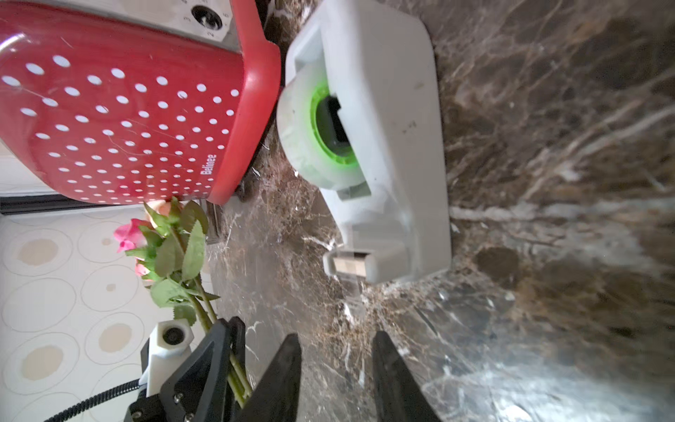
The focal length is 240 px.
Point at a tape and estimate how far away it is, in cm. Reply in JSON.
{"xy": [394, 146], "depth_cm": 9.0}
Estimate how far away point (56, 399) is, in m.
0.48
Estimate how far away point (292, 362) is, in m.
0.08
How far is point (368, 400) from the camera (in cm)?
17.3
